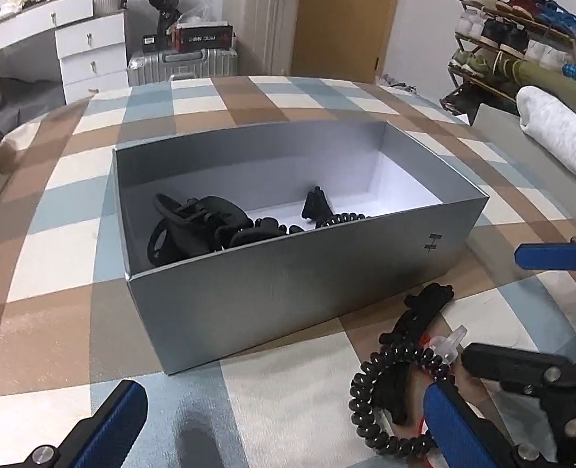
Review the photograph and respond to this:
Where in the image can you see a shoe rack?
[514,41]

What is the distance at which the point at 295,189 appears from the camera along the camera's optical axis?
22.6 centimetres

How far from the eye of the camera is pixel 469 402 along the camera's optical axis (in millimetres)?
132

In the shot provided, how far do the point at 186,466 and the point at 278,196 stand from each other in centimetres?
17.2

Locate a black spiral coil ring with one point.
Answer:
(383,397)

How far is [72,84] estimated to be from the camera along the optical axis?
1.243 meters

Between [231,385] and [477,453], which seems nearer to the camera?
[477,453]

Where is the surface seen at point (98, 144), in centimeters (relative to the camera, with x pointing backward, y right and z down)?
(-29.6, -19.6, -10.3)

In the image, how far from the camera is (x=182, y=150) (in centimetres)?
17.0

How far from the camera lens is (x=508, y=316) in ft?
0.590

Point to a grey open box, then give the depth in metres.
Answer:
(306, 275), 0.127 metres

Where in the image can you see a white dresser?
(88,51)

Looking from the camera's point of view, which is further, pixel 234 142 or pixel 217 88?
pixel 217 88

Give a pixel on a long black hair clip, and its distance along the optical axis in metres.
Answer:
(423, 309), 0.163 metres

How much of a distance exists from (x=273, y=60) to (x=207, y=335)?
1696 mm

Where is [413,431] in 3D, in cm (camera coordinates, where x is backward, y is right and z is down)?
(-12.0, 5.8, 8.6)

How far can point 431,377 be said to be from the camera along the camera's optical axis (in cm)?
14.2

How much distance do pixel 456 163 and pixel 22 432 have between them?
1.489 feet

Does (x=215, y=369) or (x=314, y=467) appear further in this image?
(x=215, y=369)

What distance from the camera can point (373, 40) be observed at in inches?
82.11

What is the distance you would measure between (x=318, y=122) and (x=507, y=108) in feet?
5.302

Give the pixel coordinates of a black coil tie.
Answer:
[341,219]

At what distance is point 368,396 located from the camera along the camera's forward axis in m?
0.118
